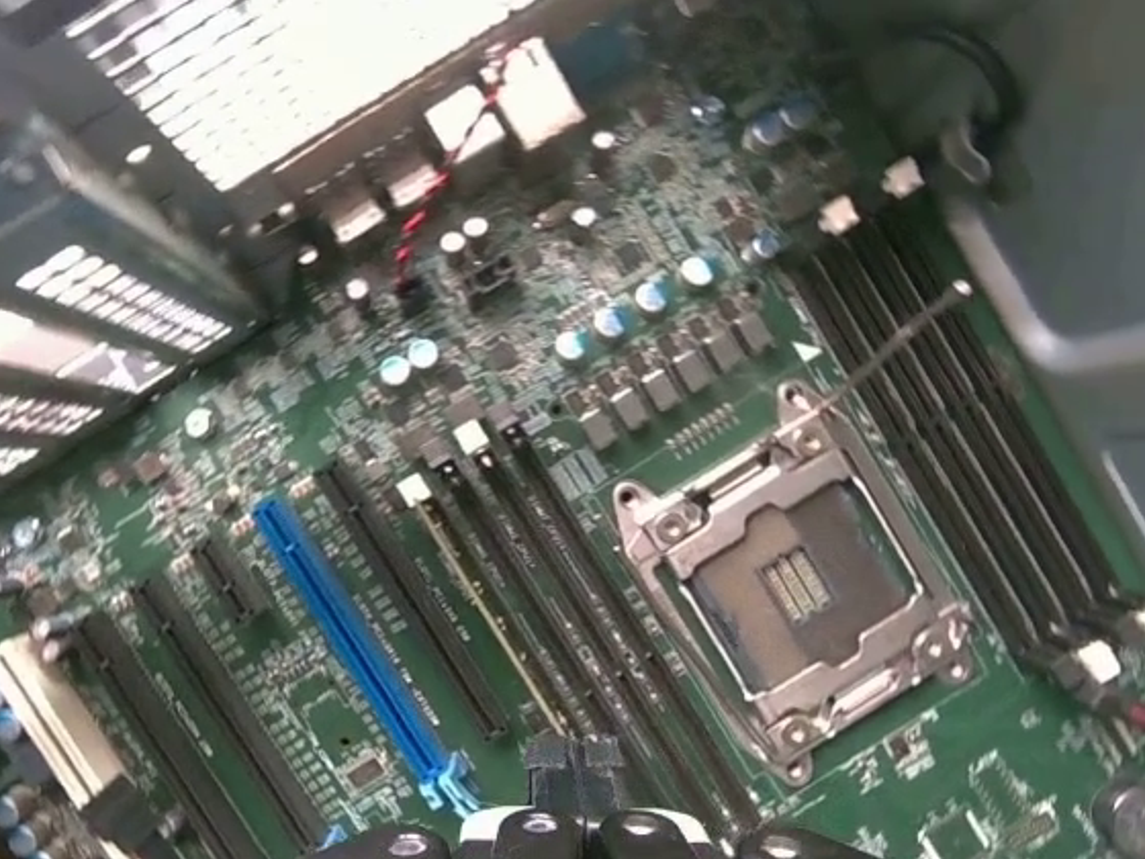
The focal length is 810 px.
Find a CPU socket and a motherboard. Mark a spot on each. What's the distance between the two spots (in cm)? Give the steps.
CPU socket: at (790, 569), depth: about 23.3 cm
Motherboard: at (589, 453), depth: about 23.3 cm
Gap in the image plane: about 6.7 cm
Depth gap = 23.3 - 23.3 = 0.0 cm
Total distance = sqrt(gap in the image plane^2 + depth gap^2) = sqrt(6.7^2 + 0.0^2) = 6.7 cm
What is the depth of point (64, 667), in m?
0.230
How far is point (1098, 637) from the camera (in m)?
0.224
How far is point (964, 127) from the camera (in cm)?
20.7
